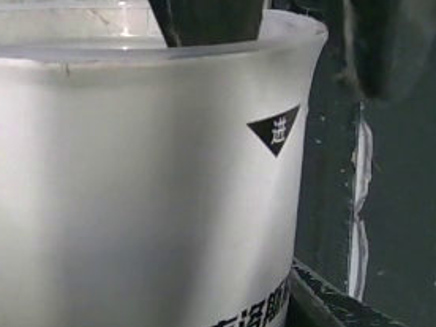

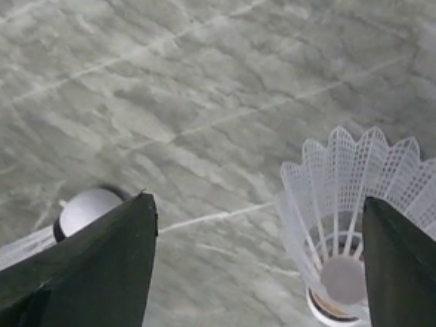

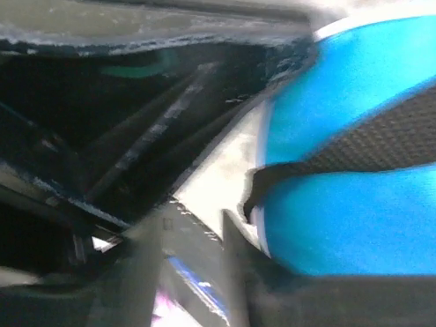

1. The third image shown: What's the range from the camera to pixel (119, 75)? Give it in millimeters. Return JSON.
{"result_mm": 82}
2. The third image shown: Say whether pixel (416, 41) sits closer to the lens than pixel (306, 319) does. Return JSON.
{"result": false}
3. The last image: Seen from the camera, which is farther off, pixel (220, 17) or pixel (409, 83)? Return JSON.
{"result": "pixel (409, 83)"}
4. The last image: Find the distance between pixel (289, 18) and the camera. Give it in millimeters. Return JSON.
{"result_mm": 93}
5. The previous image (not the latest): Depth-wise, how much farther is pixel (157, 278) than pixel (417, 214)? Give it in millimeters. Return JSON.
{"result_mm": 92}
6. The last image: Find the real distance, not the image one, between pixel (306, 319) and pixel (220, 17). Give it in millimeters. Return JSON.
{"result_mm": 68}
